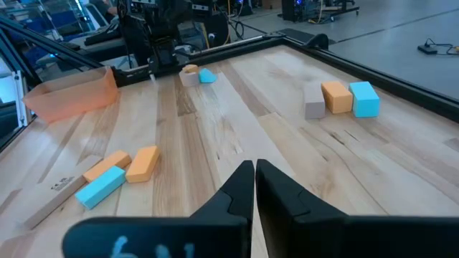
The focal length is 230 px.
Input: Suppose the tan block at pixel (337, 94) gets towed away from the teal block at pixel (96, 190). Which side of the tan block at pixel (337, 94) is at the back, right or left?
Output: left
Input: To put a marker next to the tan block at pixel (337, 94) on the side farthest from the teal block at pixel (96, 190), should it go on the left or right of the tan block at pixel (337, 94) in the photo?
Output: right
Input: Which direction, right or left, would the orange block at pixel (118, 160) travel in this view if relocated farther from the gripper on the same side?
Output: left
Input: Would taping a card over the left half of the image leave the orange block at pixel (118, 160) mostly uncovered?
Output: no
